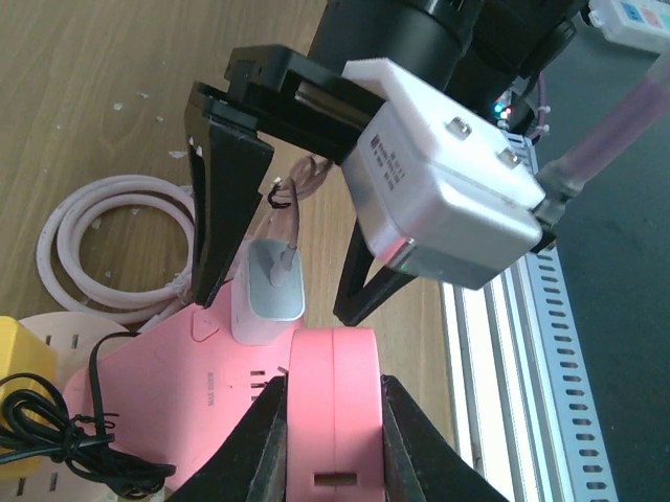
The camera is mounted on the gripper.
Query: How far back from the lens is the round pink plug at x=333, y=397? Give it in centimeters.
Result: around 6.9 cm
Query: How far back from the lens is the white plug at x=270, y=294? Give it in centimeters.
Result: around 18.8 cm
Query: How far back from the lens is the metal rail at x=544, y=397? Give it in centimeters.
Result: around 31.9 cm
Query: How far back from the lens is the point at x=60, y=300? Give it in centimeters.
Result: around 24.3 cm
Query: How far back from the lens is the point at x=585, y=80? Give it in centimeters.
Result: around 54.7 cm
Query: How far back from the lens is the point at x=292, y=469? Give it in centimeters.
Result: around 6.6 cm
